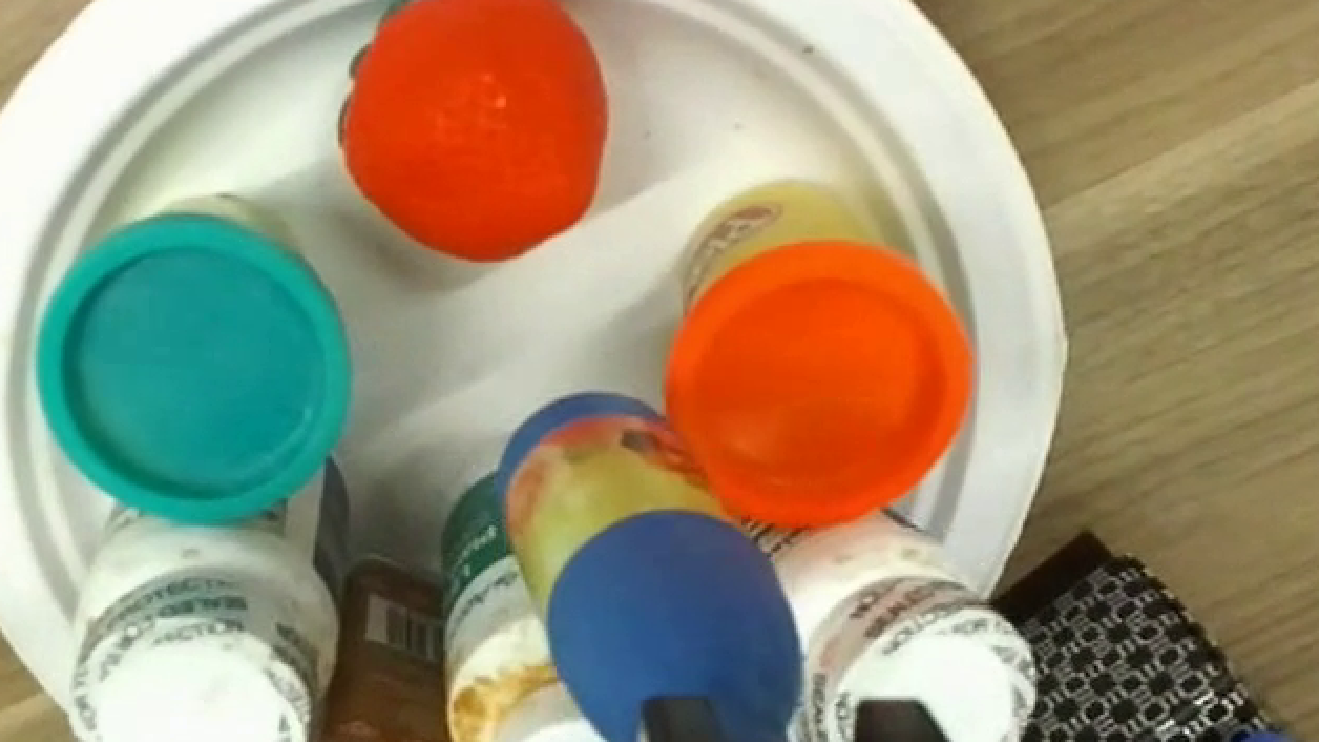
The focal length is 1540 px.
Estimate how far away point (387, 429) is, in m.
0.320
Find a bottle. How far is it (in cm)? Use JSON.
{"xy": [662, 606], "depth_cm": 19.3}
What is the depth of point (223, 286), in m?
0.248
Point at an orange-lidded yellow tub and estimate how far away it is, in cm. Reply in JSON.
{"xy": [818, 381], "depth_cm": 26.2}
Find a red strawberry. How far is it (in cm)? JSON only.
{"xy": [477, 120], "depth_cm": 24.7}
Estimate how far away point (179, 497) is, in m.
0.259
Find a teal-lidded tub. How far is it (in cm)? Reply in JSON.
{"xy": [190, 364], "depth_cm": 25.3}
